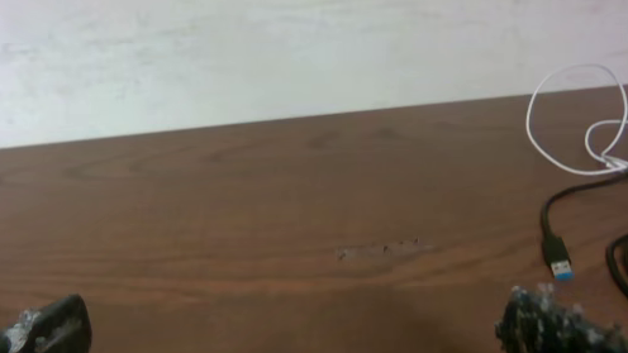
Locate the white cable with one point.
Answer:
[532,123]

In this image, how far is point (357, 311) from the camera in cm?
30.4

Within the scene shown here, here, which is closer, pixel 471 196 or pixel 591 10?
pixel 471 196

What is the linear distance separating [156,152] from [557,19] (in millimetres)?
571

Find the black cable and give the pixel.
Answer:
[612, 261]

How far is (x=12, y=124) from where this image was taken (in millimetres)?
609

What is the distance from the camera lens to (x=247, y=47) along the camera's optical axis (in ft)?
1.863

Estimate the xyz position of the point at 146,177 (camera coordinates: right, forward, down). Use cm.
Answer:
(-21.1, 50.4, 0.2)

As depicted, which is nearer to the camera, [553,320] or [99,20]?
[553,320]

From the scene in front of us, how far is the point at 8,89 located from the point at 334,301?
0.588 meters

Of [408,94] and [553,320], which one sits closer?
[553,320]

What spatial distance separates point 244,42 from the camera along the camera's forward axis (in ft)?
1.849

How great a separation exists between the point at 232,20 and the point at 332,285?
0.390 m

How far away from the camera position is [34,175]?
53.7 cm

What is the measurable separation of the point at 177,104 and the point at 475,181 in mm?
422

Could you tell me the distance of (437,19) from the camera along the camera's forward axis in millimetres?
560

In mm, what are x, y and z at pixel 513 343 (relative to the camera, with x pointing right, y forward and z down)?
(44, 93, 37)

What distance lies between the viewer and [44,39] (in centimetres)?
55.0

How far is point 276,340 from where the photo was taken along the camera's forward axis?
0.941 feet
